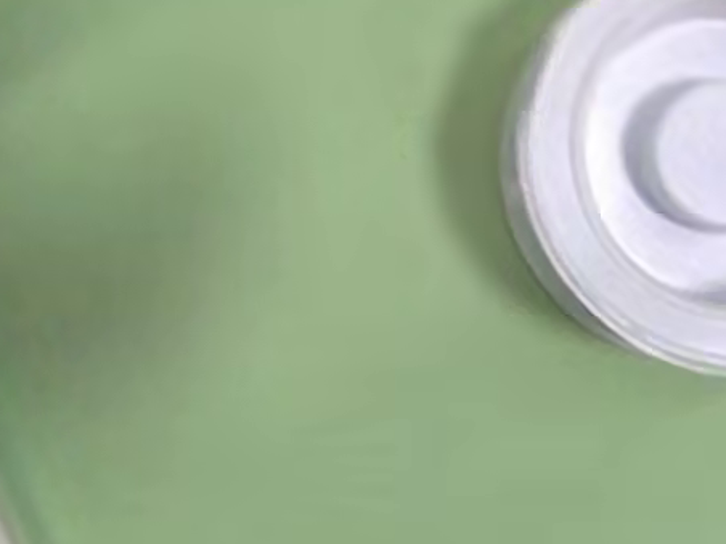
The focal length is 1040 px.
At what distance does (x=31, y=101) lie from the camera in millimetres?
275

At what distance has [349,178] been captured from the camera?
0.915 ft

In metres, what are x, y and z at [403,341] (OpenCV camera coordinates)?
(0.010, 0.018, 0.279)

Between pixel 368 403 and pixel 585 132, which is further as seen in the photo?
pixel 368 403

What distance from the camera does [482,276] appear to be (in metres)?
0.280

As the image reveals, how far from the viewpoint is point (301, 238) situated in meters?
0.278

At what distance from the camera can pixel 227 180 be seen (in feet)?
0.911

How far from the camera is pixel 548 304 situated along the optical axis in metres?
0.280

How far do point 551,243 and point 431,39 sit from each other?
0.070m

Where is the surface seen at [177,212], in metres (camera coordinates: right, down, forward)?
(-0.050, -0.016, 0.277)

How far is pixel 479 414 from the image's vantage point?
0.280m

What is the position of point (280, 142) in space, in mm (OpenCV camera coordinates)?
(-23, -35, 278)

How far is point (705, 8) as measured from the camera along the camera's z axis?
0.258 metres

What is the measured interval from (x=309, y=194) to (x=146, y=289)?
50 mm

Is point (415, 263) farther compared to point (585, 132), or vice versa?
point (415, 263)

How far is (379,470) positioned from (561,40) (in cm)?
12.0

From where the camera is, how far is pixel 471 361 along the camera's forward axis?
28.0 centimetres

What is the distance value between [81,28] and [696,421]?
7.69 inches

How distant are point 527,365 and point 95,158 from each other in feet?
0.421
